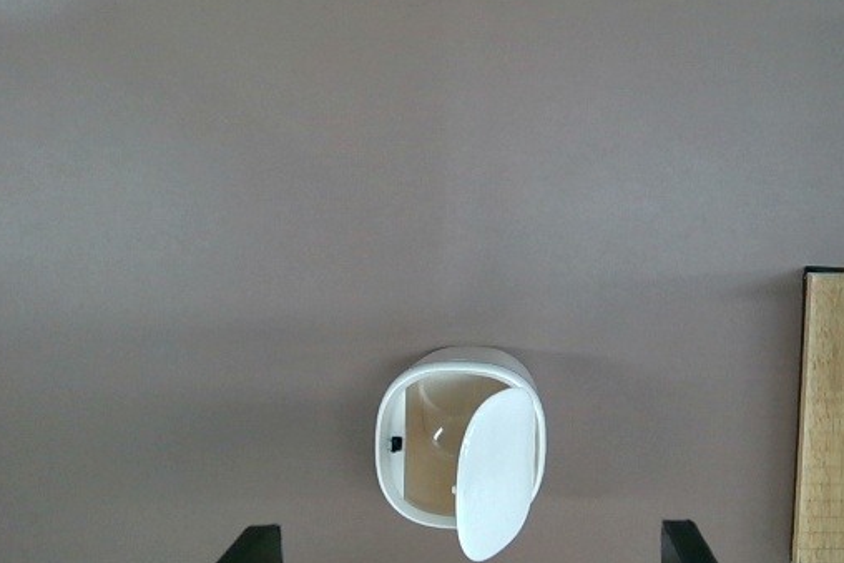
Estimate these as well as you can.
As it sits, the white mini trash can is 23.0 cm tall.
